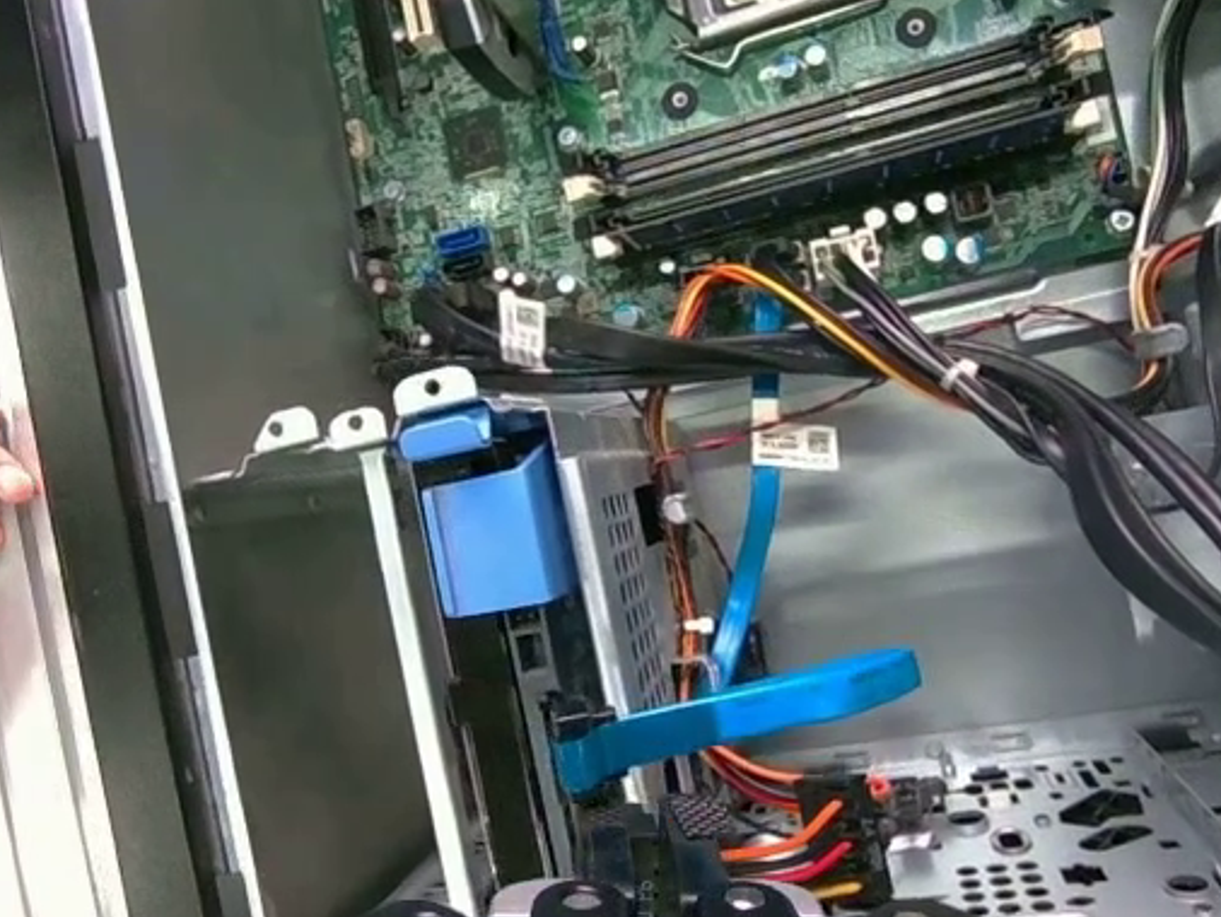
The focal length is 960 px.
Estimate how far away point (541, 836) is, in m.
0.191
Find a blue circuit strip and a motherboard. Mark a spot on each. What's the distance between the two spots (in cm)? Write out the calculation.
Blue circuit strip: pixel (744, 594), depth ≈ 27.0 cm
Motherboard: pixel (616, 83), depth ≈ 31.9 cm
Offset across the image ≈ 16.8 cm
Depth offset = 31.9 - 27.0 = 4.9 cm
Straight-line distance = √(offset across the image² + depth offset²) = √(16.8² + 4.9²) = 17.5 cm
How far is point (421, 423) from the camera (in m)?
0.188
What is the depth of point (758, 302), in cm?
27.5
